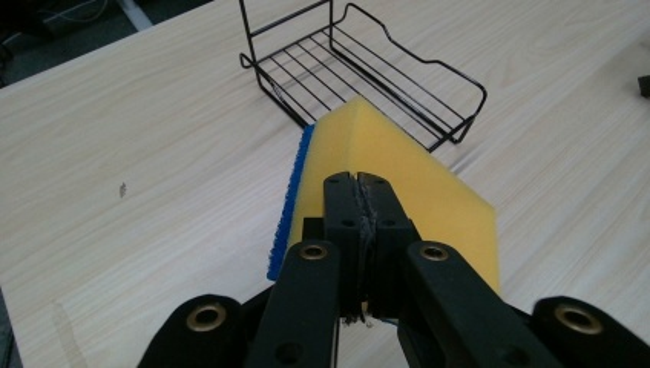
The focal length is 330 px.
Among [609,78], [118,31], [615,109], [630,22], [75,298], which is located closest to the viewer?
[75,298]

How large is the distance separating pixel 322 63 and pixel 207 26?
16.9 cm

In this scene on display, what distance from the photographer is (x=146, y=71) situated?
0.390 meters

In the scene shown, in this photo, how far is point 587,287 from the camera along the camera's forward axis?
0.260m

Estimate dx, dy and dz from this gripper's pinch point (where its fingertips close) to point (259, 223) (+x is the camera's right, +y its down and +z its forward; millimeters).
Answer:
(-66, 28, 178)

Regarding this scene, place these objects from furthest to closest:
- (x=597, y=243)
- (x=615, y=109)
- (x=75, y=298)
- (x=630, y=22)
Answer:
(x=630, y=22) > (x=615, y=109) > (x=597, y=243) > (x=75, y=298)

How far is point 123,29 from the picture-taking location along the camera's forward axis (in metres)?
1.377

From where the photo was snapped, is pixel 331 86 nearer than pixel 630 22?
Yes

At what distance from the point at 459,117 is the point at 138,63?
0.376 metres

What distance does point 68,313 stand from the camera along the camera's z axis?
0.251 meters

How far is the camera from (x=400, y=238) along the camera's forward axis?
7.9cm

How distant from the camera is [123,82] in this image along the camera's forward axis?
1.252 feet

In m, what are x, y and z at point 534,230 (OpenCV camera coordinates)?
(0.182, 0.041, 0.285)

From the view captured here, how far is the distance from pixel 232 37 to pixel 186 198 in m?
0.234

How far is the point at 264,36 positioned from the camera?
0.422 meters

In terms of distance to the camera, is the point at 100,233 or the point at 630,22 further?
the point at 630,22

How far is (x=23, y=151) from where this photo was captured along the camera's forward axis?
1.085 feet

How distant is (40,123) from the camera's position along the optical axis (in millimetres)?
349

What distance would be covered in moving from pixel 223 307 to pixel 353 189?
0.054m

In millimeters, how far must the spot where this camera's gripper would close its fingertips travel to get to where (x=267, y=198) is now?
199

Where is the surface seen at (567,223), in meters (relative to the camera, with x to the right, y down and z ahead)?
(0.214, 0.035, 0.288)

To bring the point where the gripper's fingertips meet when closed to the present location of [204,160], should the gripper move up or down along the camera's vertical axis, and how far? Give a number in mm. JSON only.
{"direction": "up", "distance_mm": 29}

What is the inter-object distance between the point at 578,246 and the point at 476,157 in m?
0.113

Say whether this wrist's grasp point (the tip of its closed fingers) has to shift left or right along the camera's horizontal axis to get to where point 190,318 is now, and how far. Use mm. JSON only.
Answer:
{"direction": "left", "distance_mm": 34}

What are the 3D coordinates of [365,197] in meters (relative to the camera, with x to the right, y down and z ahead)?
(0.012, 0.004, 0.096)

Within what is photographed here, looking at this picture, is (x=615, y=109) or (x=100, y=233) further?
(x=615, y=109)

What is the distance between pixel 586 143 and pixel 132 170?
45.1 centimetres
